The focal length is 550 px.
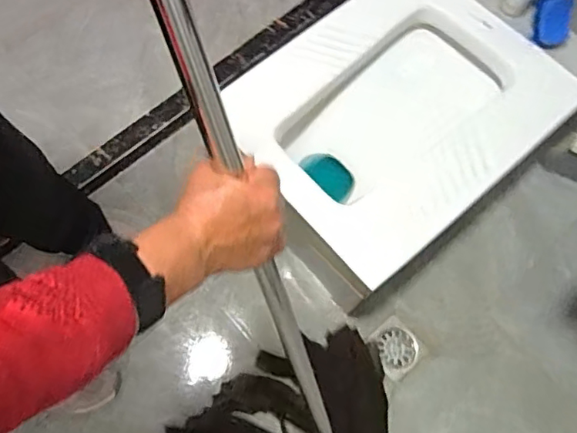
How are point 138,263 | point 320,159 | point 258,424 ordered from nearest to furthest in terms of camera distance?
point 138,263
point 258,424
point 320,159

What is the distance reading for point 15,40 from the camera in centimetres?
130.9

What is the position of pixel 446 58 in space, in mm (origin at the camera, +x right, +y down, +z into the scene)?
(335, -344, 1218)

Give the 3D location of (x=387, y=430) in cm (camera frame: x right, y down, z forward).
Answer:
(18.1, 39.8, 109.6)

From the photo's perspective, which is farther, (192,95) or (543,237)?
(543,237)

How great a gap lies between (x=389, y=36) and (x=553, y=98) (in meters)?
0.333

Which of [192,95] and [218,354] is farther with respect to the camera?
[218,354]

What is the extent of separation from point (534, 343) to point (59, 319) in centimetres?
107.4

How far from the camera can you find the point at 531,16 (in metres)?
1.156

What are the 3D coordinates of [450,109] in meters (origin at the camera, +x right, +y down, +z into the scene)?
(0.320, -0.219, 1.145)

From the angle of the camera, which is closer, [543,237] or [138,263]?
[138,263]

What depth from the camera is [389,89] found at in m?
1.204

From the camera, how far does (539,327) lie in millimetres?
1189

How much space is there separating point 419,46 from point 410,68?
0.062 metres

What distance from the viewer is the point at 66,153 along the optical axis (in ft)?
3.917

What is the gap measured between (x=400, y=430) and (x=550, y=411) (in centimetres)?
29.5

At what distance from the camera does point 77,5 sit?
4.530 ft

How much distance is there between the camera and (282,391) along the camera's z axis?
1.096m

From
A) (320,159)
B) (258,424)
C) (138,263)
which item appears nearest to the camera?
(138,263)

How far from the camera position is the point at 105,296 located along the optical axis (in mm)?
351

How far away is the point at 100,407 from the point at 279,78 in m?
0.730

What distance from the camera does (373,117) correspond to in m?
1.175

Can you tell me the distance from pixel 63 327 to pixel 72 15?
1.272 metres
